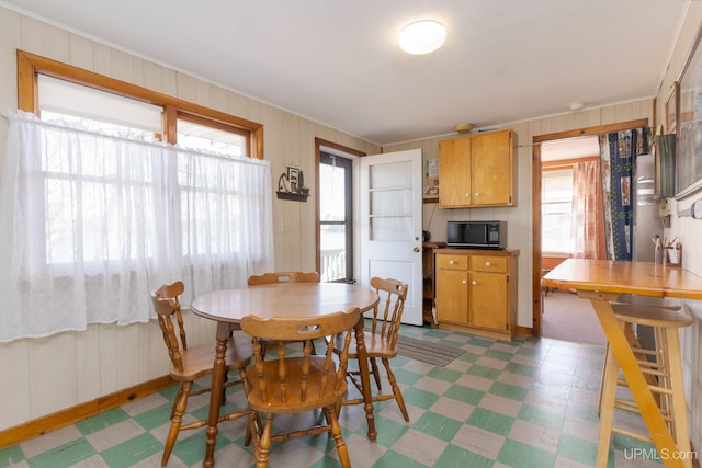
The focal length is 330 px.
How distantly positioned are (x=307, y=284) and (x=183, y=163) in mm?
1311

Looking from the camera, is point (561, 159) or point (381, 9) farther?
point (561, 159)

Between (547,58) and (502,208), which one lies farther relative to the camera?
(502,208)

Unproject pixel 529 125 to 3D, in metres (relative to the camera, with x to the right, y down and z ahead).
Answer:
(2.00, -1.22, 3.66)

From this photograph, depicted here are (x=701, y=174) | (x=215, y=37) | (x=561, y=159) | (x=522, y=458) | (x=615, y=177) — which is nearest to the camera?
(x=701, y=174)

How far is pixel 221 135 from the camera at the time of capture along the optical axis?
2.90 metres

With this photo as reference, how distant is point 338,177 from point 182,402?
126 inches

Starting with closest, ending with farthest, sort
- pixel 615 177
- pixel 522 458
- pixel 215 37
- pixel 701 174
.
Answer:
pixel 701 174
pixel 522 458
pixel 215 37
pixel 615 177

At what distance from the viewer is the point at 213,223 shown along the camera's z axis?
265 centimetres

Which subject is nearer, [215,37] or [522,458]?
[522,458]

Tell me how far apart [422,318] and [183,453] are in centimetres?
286

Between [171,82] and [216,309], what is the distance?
6.04 ft

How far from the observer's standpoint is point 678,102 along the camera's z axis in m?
1.83

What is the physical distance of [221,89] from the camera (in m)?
2.77

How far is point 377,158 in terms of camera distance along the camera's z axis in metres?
4.23

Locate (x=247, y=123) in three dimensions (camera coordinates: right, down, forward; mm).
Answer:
(-941, -1006, 2967)

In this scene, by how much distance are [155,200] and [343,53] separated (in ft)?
5.47

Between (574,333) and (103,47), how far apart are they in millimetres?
4999

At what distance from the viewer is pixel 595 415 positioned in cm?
201

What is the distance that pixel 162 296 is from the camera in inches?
71.3

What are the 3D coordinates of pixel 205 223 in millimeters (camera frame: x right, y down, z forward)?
(-1151, -87, 2588)

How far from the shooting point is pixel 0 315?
1.74m

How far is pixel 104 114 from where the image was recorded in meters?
2.19
